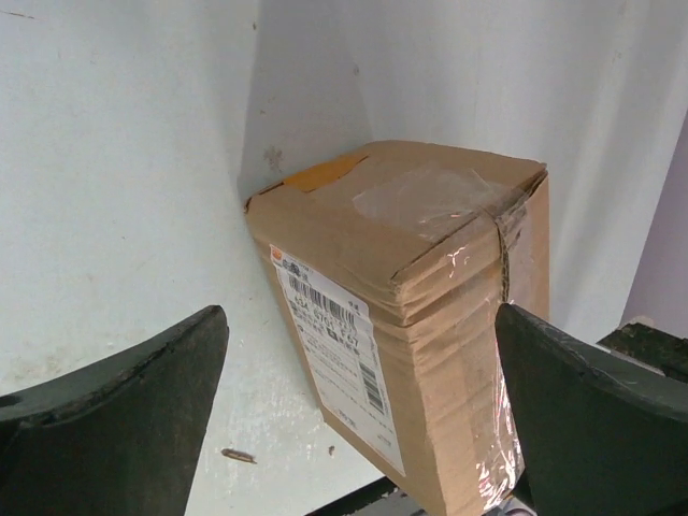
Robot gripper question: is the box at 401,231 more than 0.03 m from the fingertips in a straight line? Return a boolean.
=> True
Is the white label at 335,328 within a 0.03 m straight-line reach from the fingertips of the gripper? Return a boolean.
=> False
